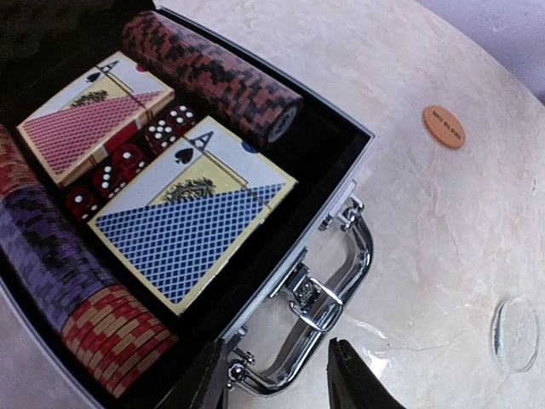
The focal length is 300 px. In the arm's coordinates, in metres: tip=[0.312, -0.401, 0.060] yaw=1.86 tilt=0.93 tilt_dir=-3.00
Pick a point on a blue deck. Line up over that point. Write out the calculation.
Blue deck: pixel (192, 216)
Spot straight below the gripper: (258, 350)
Gap right in the picture ≈ -0.035 m
Gap up in the picture ≈ 0.061 m
Picture right, in the arm's axes = (cos(yaw), sin(yaw)) = (cos(1.86), sin(1.86)) = (-0.285, 0.958)
Picture up, in the arm's axes = (-sin(yaw), cos(yaw)) = (-0.958, -0.285)
Move = gap right × picture right + gap up × picture up = -0.035 × (-0.285, 0.958) + 0.061 × (-0.958, -0.285) = (-0.048, -0.051) m
Target = tip + move = (0.312, -0.401) + (-0.048, -0.051) = (0.264, -0.452) m
Distance to move = √((-0.048)² + (-0.051)²) = 0.070 m
Lined up before moving (within 0.02 m)? 0.070 ≥ 0.02, so no
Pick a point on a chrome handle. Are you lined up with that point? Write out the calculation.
Chrome handle: pixel (328, 311)
Spot straight below the gripper: (258, 350)
Gap right in the picture ≈ 0.034 m
Gap up in the picture ≈ 0.019 m
Picture right, in the arm's axes = (cos(yaw), sin(yaw)) = (cos(1.86), sin(1.86)) = (-0.285, 0.958)
Picture up, in the arm's axes = (-sin(yaw), cos(yaw)) = (-0.958, -0.285)
Move = gap right × picture right + gap up × picture up = 0.034 × (-0.285, 0.958) + 0.019 × (-0.958, -0.285) = (-0.028, 0.027) m
Target = tip + move = (0.312, -0.401) + (-0.028, 0.027) = (0.284, -0.374) m
Distance to move = √((-0.028)² + 0.027²) = 0.039 m
Lined up (within 0.02 m)? 0.039 ≥ 0.02, so no
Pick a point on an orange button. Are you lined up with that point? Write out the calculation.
Orange button: pixel (444, 126)
Spot straight below the gripper: (258, 350)
Gap right in the picture ≈ 0.167 m
Gap up in the picture ≈ 0.169 m
Picture right, in the arm's axes = (cos(yaw), sin(yaw)) = (cos(1.86), sin(1.86)) = (-0.285, 0.958)
Picture up, in the arm's axes = (-sin(yaw), cos(yaw)) = (-0.958, -0.285)
Move = gap right × picture right + gap up × picture up = 0.167 × (-0.285, 0.958) + 0.169 × (-0.958, -0.285) = (-0.209, 0.112) m
Target = tip + move = (0.312, -0.401) + (-0.209, 0.112) = (0.103, -0.289) m
Distance to move = √((-0.209)² + 0.112²) = 0.237 m
Lined up (within 0.02 m)? 0.237 ≥ 0.02, so no
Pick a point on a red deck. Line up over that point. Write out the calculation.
Red deck: pixel (93, 124)
Spot straight below the gripper: (258, 350)
Gap right in the picture ≈ -0.102 m
Gap up in the picture ≈ 0.114 m
Picture right, in the arm's axes = (cos(yaw), sin(yaw)) = (cos(1.86), sin(1.86)) = (-0.285, 0.958)
Picture up, in the arm's axes = (-sin(yaw), cos(yaw)) = (-0.958, -0.285)
Move = gap right × picture right + gap up × picture up = -0.102 × (-0.285, 0.958) + 0.114 × (-0.958, -0.285) = (-0.080, -0.130) m
Target = tip + move = (0.312, -0.401) + (-0.080, -0.130) = (0.232, -0.531) m
Distance to move = √((-0.080)² + (-0.130)²) = 0.153 m
Lined up before moving (within 0.02 m)? 0.153 ≥ 0.02, so no
